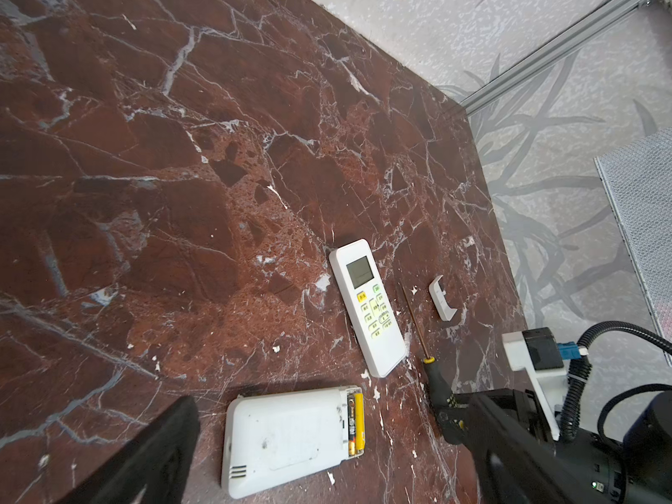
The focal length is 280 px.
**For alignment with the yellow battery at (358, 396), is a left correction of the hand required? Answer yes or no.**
No.

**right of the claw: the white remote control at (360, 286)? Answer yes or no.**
Yes.

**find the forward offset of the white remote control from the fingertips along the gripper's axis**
Approximately 0.188 metres.

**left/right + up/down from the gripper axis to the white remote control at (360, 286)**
Right 0.033 metres, down 0.076 metres.

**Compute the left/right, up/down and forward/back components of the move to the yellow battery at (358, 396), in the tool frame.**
Right 0.026 metres, down 0.144 metres, forward 0.118 metres.

